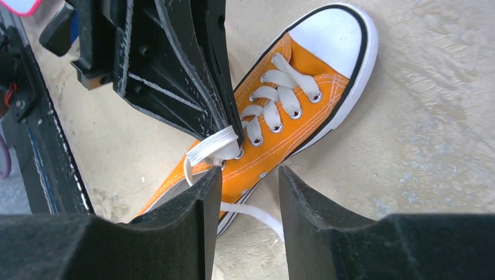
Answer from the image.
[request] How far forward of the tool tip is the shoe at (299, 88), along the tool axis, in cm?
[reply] 5.8 centimetres.
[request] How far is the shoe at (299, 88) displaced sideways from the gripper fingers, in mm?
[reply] Right: 34 millimetres.
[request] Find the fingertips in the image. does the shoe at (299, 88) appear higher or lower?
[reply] Higher.
